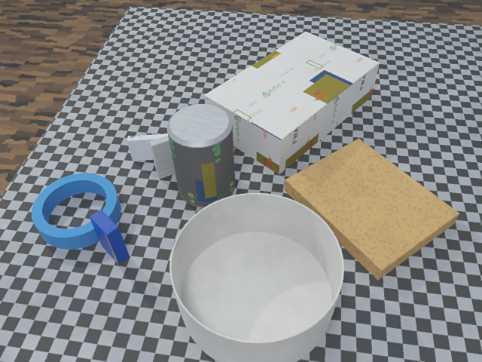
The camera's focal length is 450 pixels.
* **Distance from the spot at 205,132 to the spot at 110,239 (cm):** 15.3
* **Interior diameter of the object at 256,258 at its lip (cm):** 16.2
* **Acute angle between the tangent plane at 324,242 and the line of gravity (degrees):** 1
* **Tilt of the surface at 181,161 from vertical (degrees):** 0
